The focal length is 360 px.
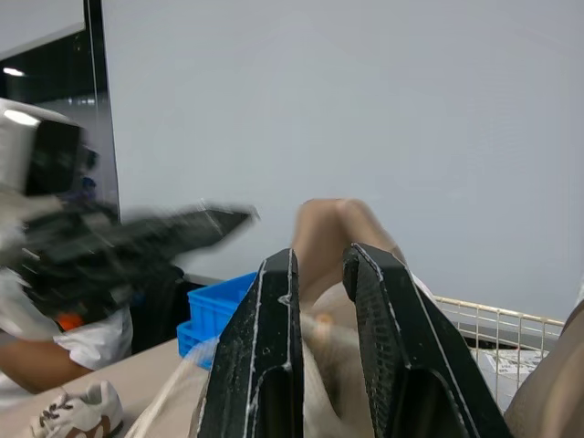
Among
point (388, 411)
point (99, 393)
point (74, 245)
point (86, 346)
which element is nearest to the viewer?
point (388, 411)

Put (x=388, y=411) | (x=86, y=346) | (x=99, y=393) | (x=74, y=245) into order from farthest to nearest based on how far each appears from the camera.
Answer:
(x=86, y=346)
(x=99, y=393)
(x=74, y=245)
(x=388, y=411)

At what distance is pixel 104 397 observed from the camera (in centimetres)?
45.6

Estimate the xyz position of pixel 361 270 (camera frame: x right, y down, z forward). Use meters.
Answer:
(0.017, 0.012, 0.087)

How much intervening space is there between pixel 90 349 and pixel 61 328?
74.8cm

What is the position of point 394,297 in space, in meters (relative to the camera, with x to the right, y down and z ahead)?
(0.020, 0.015, 0.070)

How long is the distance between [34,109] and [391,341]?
0.194 metres

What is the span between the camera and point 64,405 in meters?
0.431

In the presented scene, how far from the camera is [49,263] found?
0.507ft

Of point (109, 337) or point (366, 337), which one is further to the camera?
point (109, 337)

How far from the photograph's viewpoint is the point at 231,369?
61 mm

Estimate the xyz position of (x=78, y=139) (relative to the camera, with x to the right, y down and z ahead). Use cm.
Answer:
(-11.2, -4.3, 18.6)

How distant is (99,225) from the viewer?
0.560 feet

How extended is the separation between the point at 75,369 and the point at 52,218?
2.629 ft

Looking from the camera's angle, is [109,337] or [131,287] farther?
[109,337]

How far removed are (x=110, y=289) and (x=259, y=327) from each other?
12.7cm

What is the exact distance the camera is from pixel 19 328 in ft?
0.564

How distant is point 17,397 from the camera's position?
842mm

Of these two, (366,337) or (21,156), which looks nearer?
(366,337)

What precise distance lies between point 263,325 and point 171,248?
0.096m

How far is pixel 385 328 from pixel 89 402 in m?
0.523

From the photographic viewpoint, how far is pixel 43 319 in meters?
0.173

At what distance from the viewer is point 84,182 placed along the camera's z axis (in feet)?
0.635
